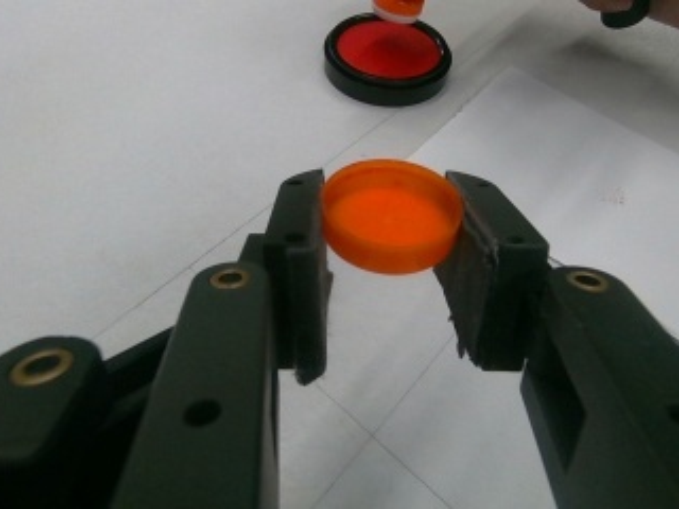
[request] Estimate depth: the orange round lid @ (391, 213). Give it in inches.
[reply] It's 4.2 in away.
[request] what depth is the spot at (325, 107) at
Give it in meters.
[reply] That's 0.236 m.
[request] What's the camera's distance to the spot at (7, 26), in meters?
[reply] Maybe 0.260 m.
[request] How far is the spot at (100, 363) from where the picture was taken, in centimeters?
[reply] Around 6.3 cm.
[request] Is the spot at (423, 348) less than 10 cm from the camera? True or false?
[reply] False.
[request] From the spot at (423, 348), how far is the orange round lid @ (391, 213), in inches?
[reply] I get 3.0 in.
